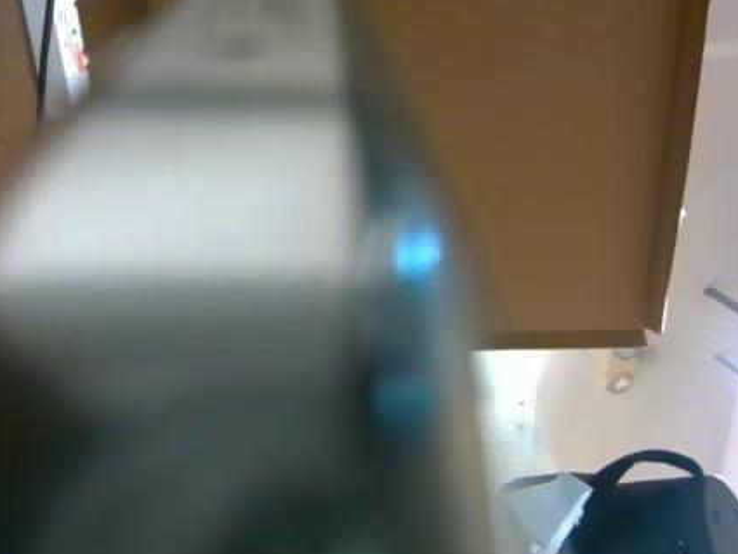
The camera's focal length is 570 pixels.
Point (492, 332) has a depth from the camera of one hundred one centimetres.
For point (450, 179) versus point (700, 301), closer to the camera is point (450, 179).
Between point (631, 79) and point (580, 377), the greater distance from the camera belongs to point (580, 377).
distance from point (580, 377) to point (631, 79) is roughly two hundred twenty-three centimetres
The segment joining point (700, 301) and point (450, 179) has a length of two hundred twenty-seven centimetres.
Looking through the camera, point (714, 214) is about two hundred sixty centimetres away.
